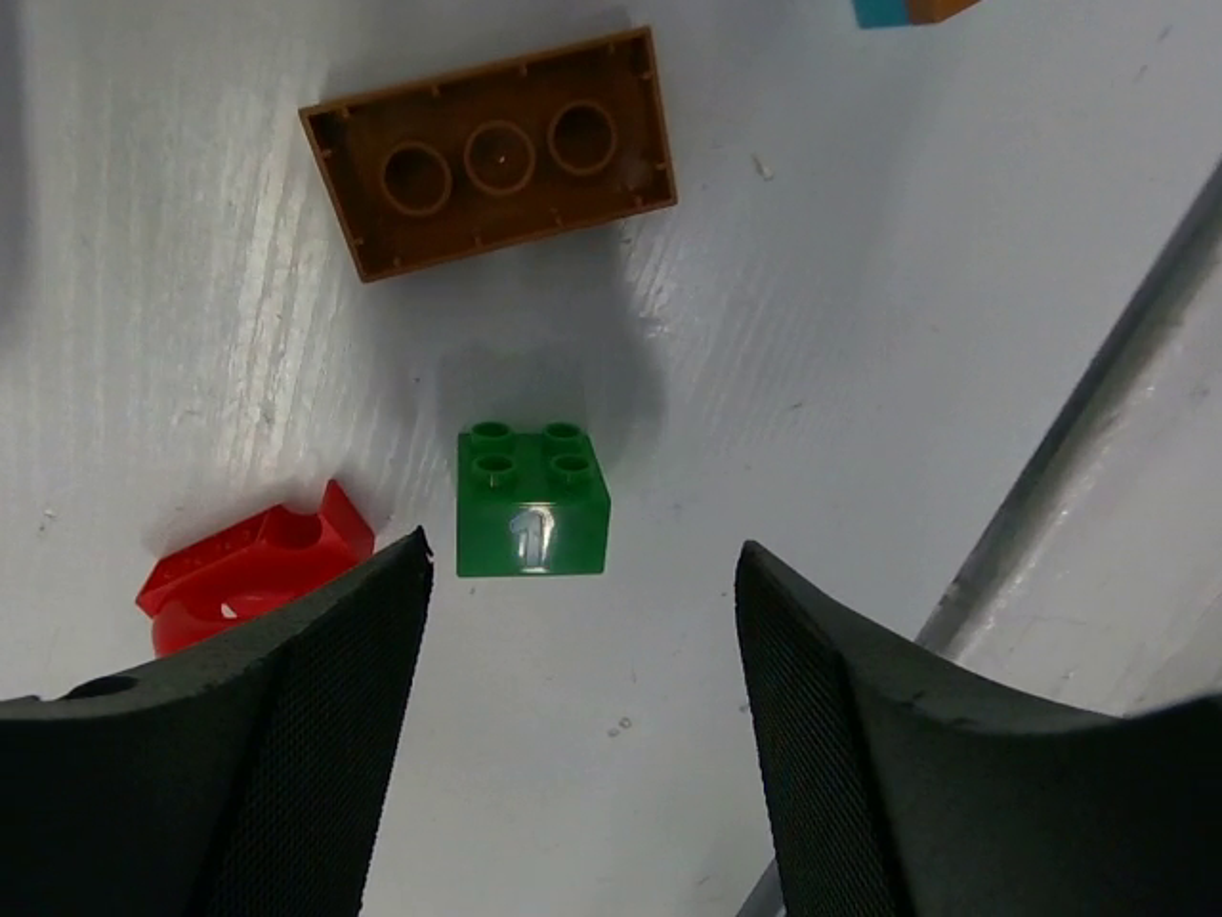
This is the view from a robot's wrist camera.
> Picture a shutter sliding up over the image from the bottom. Which gets covered first: the green brick located at (531, 501) or the upturned brown brick located at (491, 176)?
the green brick
> Rejecting the object shown lower in the frame, which of the green brick located at (531, 501) or the upturned brown brick located at (491, 176) would be chosen?
the upturned brown brick
